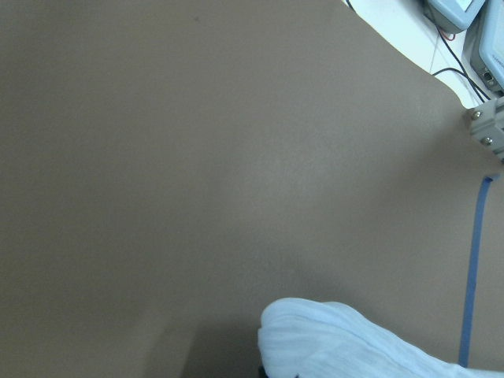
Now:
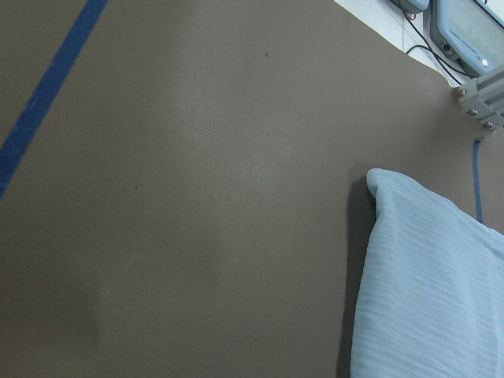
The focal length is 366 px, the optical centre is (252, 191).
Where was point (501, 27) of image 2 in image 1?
out of view
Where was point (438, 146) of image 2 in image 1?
[427, 174]
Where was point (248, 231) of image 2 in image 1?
[86, 226]
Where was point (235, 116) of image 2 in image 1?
[121, 80]
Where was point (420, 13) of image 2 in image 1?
[461, 34]
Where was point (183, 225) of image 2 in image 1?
out of view
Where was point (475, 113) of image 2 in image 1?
[489, 142]
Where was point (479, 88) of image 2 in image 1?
[497, 111]
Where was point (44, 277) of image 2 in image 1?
out of view
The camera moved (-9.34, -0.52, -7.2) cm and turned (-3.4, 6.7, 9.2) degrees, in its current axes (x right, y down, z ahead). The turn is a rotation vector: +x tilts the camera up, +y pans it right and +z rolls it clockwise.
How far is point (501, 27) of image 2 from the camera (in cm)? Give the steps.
Match in image 1: out of view, so can't triangulate
Estimated depth ≈ 83.1 cm
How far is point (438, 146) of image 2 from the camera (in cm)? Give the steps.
Match in image 1: (427, 174)
Lens distortion: small
With the camera's turn undone = (427, 174) rotated by (3.4, -6.7, -9.2) degrees = (372, 130)
Parallax in x = 372 − 438 = -66 px
Pixels from centre = 372 − 252 = 120 px
Depth = (focal length × move right − pixels from centre × move ahead) ÷ parallax = (366 × (-9.34) − 120 × (-7.2)) ÷ (-66) = (-3418.44 − (-864)) ÷ (-66) = -2554.44 ÷ (-66) = 38.7 cm
